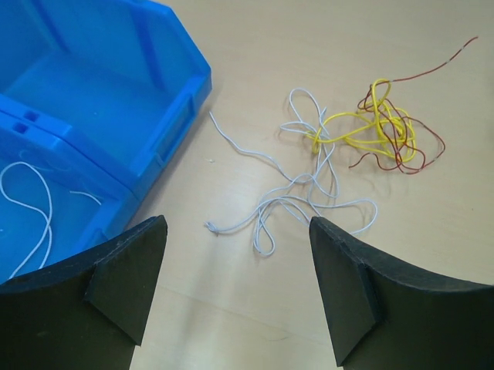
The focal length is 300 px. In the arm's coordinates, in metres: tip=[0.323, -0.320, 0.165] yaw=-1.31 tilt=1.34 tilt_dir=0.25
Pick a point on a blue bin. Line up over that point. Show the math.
Blue bin: at (109, 75)
Going straight down, the gripper lands at: (239, 276)
Offset right in the picture ≈ -0.161 m
Offset up in the picture ≈ 0.238 m
Picture right, in the arm's axes = (cos(yaw), sin(yaw)) = (cos(-1.31), sin(-1.31)) = (0.258, -0.966)
Picture up, in the arm's axes = (-sin(yaw), cos(yaw)) = (0.966, 0.258)
Move = offset right · picture right + offset up · picture up = -0.161 · (0.258, -0.966) + 0.238 · (0.966, 0.258) = (0.188, 0.217) m
Goal = tip + move = (0.323, -0.320) + (0.188, 0.217) = (0.511, -0.103) m
Length of the move = √(0.188² + 0.217²) = 0.287 m
Lined up before moving (within 0.02 m)? 0.287 ≥ 0.02, so no
